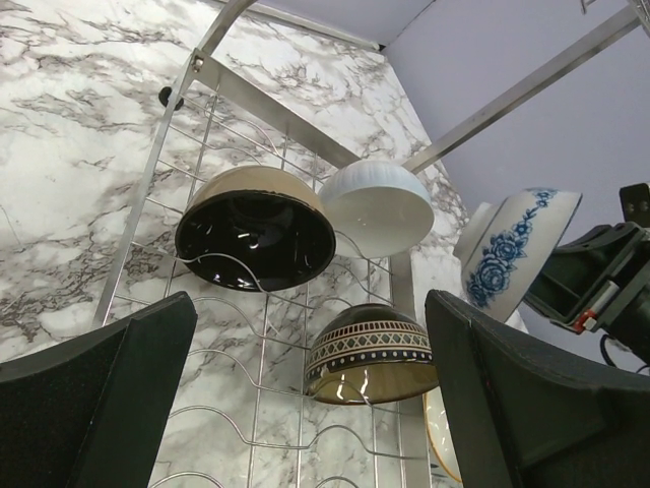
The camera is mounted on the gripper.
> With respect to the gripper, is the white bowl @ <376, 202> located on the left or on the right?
right
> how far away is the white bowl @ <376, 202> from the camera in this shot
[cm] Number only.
36.0
